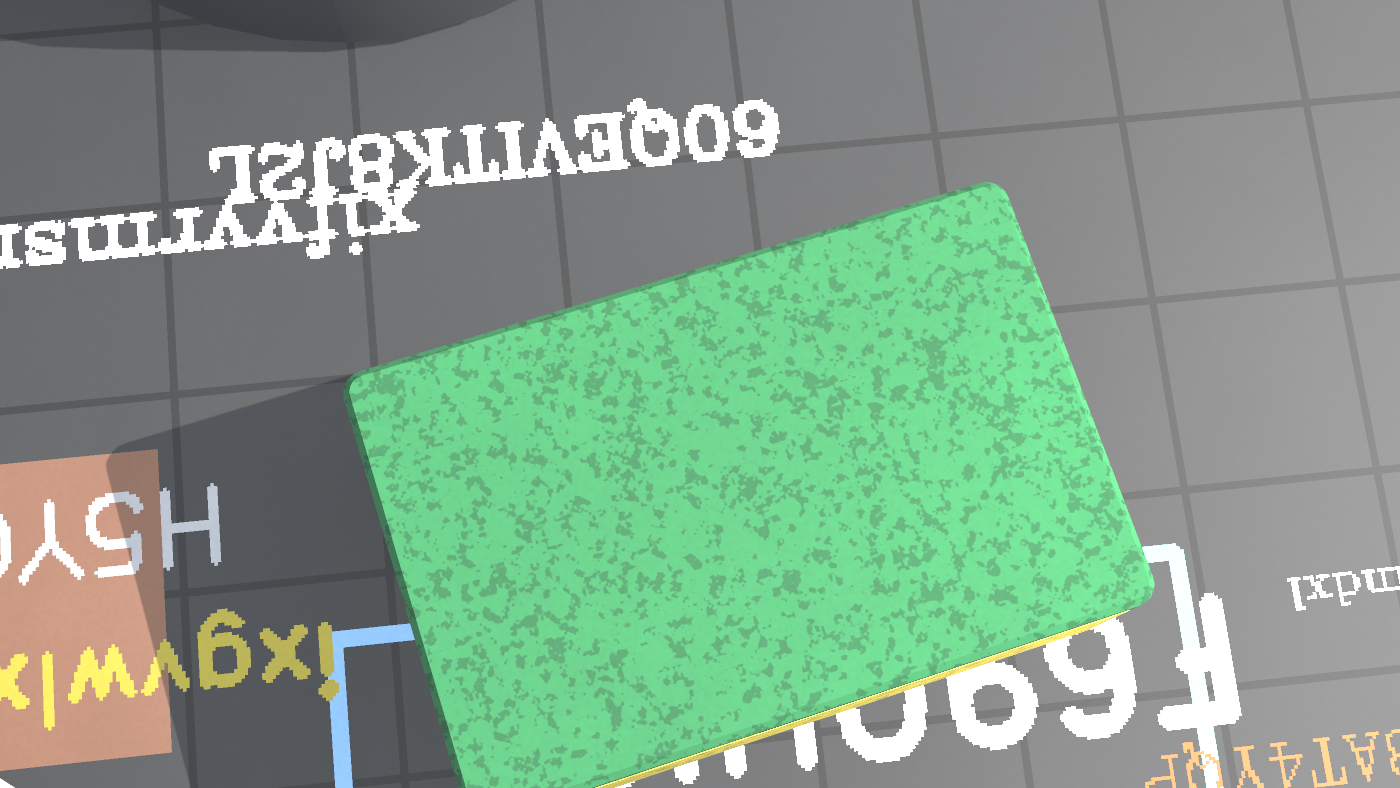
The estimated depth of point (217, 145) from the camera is 0.307 meters.
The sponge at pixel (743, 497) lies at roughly 0.264 meters from the camera.
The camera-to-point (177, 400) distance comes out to 0.298 meters.
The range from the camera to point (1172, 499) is 0.300 meters.
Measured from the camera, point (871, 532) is 0.263 meters away.
